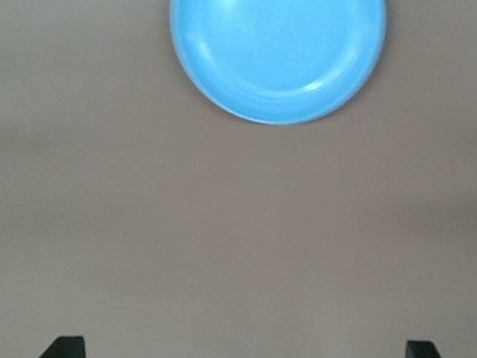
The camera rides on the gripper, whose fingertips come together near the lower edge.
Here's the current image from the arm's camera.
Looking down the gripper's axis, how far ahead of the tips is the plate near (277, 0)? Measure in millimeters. 380 mm
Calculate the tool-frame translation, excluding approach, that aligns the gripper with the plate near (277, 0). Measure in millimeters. right by 6 mm / up by 164 mm
